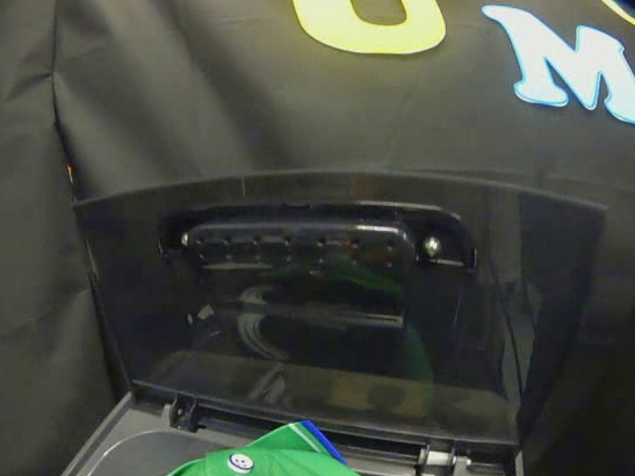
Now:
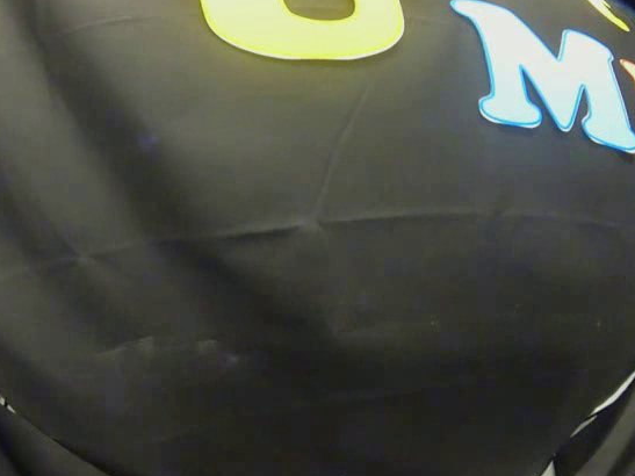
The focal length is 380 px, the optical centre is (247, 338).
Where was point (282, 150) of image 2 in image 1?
[361, 115]
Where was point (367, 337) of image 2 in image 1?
hidden
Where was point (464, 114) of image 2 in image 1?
[502, 94]
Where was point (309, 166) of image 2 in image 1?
[381, 127]
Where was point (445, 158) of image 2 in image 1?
[488, 126]
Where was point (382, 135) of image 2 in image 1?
[436, 107]
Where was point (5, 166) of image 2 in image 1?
[155, 112]
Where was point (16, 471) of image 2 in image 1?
[107, 361]
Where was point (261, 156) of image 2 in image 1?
[346, 118]
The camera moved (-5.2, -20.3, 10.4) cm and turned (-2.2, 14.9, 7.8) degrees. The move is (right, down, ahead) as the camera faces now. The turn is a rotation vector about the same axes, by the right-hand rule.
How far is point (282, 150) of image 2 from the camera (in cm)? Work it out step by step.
Match in image 1: (361, 115)
Lens distortion: too large to triangulate
Depth by eye ≈ 44.5 cm
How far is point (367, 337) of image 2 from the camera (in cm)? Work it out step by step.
Match in image 1: hidden, so can't triangulate
Depth by eye ≈ 62.4 cm
